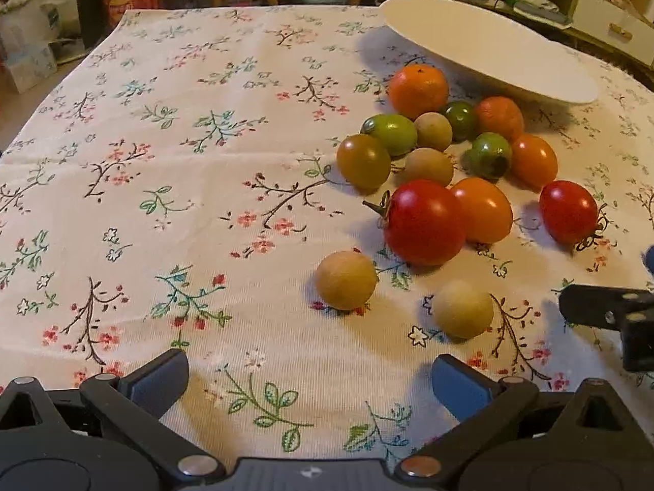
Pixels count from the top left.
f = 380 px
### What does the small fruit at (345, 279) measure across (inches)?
1.0

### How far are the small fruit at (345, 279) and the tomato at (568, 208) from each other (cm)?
13.4

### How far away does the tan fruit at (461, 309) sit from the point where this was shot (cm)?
14.9

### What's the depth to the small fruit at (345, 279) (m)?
0.152

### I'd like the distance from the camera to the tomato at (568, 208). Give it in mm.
170

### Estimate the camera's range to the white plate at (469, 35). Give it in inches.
12.4

